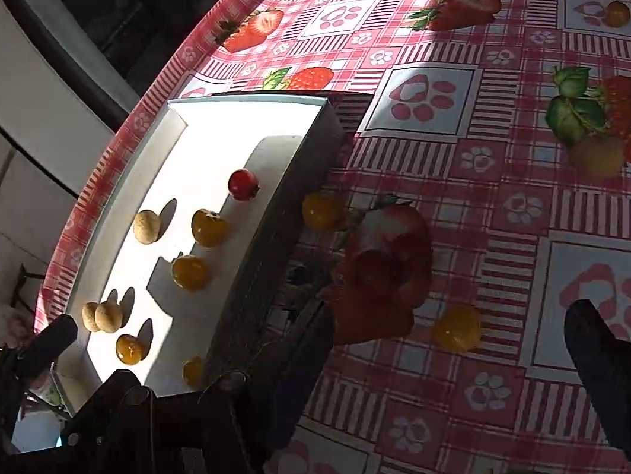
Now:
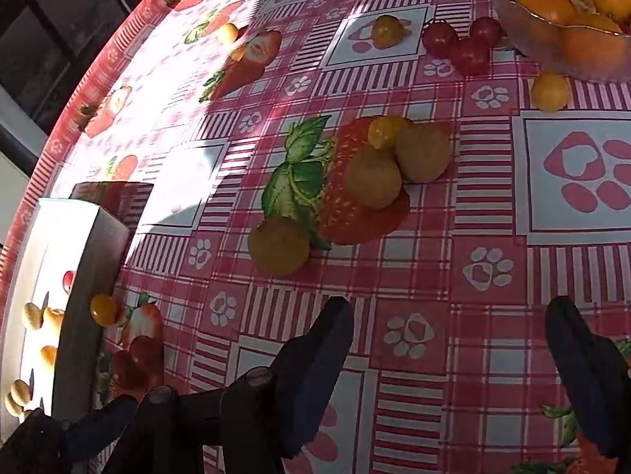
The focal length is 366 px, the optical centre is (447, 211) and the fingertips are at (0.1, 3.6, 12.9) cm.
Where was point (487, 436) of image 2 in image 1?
out of view
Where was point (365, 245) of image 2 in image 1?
out of view
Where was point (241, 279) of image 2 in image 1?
[542, 183]
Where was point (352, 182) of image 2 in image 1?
out of view
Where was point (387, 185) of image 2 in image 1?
out of view
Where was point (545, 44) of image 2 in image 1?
out of view
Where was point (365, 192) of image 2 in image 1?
out of view
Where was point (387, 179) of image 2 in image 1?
out of view
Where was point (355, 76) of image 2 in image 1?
[598, 43]
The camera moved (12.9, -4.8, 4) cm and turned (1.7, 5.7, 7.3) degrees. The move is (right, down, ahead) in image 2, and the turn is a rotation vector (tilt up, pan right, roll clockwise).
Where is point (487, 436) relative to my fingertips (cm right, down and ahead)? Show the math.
Match in image 1: out of view, so can't triangulate
Estimated depth ≈ 11.0 cm
Right of the camera ≈ 1.4 cm
Down from the camera ≈ 7.9 cm
Offset = (right, down, depth) - fingertips = (1.4, 7.9, 11.0) - (0.1, 3.6, 12.9) = (1.3, 4.3, -1.9) cm
Between the fingers? no
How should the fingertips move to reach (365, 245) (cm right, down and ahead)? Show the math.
Match in image 1: out of view, so can't triangulate
Estimated depth ≈ 15.3 cm
Right of the camera = (x - centre x) * depth / focal length = (365 - 447) * 15.3 / 366 = -3.4 cm
Down from the camera = (y - centre y) * depth / focal length = (245 - 211) * 15.3 / 366 = 1.4 cm
Offset = (right, down, depth) - fingertips = (-3.4, 1.4, 15.3) - (0.1, 3.6, 12.9) = (-3.5, -2.2, 2.4) cm
Between the fingers? no
